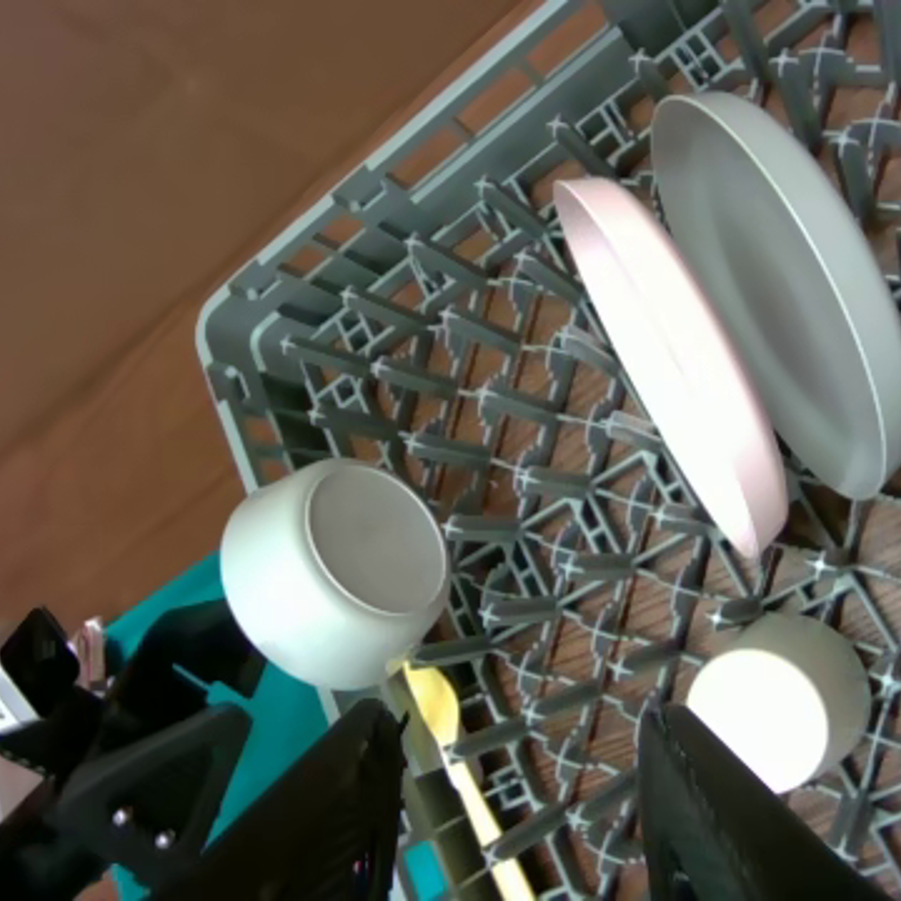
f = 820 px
Question: Relative to the gripper, is the cup at x=782, y=697 on the left? Write 1 for yes and 0 for no.
Answer: 0

Question: What distance along the pointing axis separates the jaws from the cup at x=782, y=697? Give it in centimetres. Number only.
Answer: 18.1

